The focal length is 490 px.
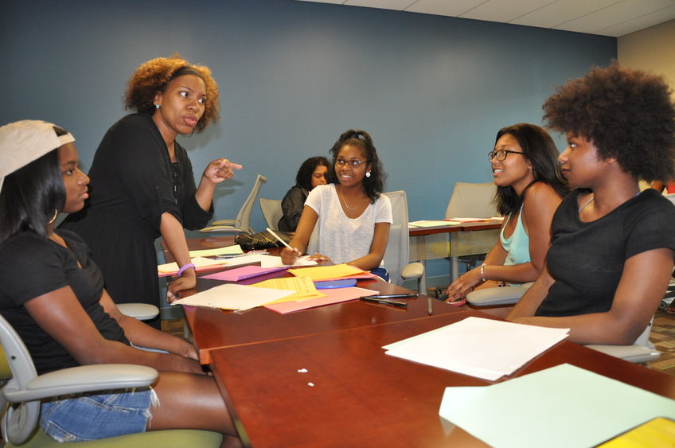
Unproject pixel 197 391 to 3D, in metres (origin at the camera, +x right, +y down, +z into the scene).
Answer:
(-0.34, 0.40, 1.18)

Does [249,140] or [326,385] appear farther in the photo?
[249,140]

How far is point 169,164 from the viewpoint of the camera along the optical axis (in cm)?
196

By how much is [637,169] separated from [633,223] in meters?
0.17

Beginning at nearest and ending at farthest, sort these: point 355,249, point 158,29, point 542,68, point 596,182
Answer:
point 596,182 < point 355,249 < point 158,29 < point 542,68

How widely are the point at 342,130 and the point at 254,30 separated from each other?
141cm

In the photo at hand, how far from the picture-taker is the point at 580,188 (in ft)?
5.03

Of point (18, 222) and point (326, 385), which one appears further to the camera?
point (18, 222)

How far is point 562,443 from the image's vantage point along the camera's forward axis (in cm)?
60

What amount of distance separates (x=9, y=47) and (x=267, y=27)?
2.37m

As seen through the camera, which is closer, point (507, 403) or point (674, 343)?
point (507, 403)

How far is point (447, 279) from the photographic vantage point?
6.08 m

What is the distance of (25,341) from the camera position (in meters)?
1.18

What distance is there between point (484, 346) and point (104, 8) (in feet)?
16.0

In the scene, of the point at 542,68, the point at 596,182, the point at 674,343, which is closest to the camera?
the point at 596,182

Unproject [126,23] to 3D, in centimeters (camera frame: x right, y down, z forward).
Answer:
(-199, -189, 463)

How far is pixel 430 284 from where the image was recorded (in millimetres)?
5918

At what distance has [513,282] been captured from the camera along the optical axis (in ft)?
7.11

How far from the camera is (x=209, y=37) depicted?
4922 millimetres

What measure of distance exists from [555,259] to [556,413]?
2.92 ft

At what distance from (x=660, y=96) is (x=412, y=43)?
485cm

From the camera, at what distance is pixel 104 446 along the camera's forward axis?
3.35ft

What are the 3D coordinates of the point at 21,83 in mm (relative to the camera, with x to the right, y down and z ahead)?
(-2810, -1254, 4367)
